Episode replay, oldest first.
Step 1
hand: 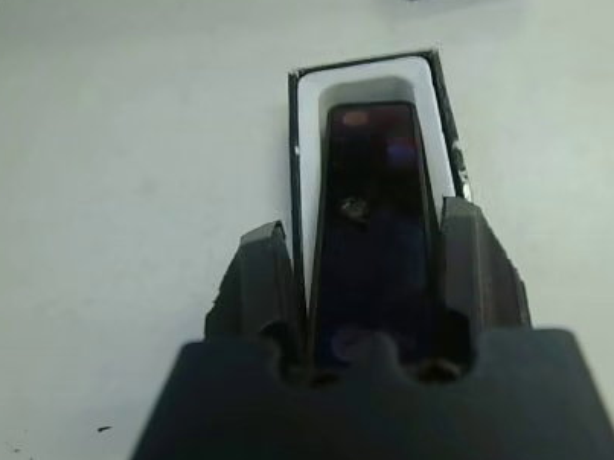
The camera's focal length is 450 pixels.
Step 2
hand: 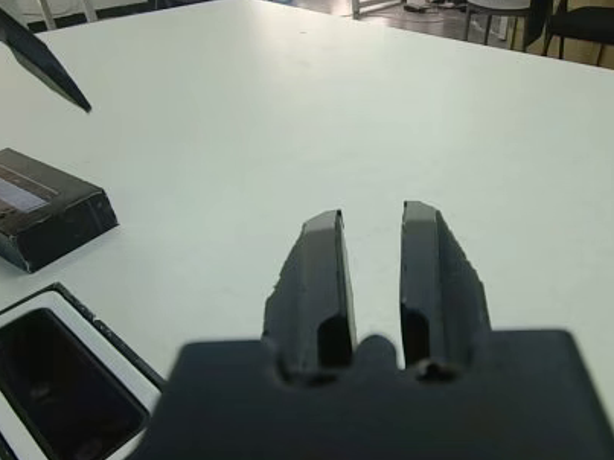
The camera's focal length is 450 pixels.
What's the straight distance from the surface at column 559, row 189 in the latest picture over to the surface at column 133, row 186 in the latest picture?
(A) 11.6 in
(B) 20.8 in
(A)

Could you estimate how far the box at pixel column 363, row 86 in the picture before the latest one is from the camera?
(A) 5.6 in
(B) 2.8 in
(A)

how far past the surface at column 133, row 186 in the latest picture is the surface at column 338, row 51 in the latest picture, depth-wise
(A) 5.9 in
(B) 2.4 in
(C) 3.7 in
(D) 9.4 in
(D)

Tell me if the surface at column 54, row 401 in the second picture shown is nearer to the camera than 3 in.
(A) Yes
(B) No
(B)

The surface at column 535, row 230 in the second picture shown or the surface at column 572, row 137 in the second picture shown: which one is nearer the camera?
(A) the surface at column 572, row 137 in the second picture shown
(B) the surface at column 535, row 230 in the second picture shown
(B)

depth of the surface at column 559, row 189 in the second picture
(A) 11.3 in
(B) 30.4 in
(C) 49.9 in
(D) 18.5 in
(A)

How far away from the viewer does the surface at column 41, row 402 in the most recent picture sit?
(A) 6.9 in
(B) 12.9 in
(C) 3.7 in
(A)

